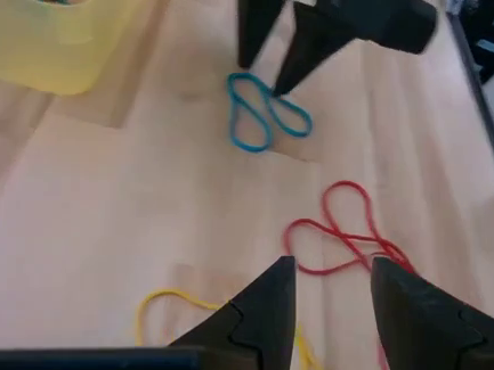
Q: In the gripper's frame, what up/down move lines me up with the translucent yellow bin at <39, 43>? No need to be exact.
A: 0.07 m up
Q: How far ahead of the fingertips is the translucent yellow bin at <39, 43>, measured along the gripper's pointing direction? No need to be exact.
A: 0.10 m
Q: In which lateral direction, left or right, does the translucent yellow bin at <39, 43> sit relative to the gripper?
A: Left
